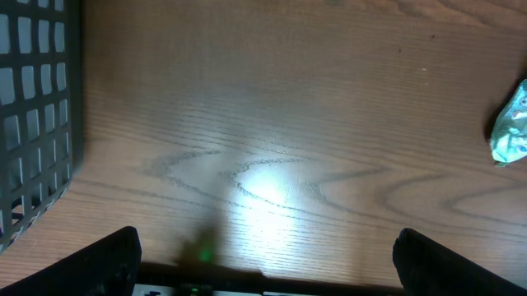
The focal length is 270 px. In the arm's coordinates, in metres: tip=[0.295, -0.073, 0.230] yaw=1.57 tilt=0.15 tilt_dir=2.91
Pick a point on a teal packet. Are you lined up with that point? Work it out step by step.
Teal packet: pixel (509, 131)
Spot straight below the gripper: (258, 115)
Offset right in the picture: about 0.283 m
Offset up in the picture: about -0.009 m
Picture right, in the arm's axes = (cos(yaw), sin(yaw)) = (cos(1.57), sin(1.57)) = (0.001, 1.000)
Picture up, in the arm's axes = (-sin(yaw), cos(yaw)) = (-1.000, 0.001)
Move = offset right * picture right + offset up * picture up = 0.283 * (0.001, 1.000) + (-0.009) * (-1.000, 0.001) = (0.009, 0.283) m
New position = tip + move = (0.295, -0.073) + (0.009, 0.283) = (0.304, 0.210) m
Length of the move = sqrt(0.009^2 + 0.283^2) = 0.283 m
Lined up (within 0.02 m)? 0.283 >= 0.02, so no
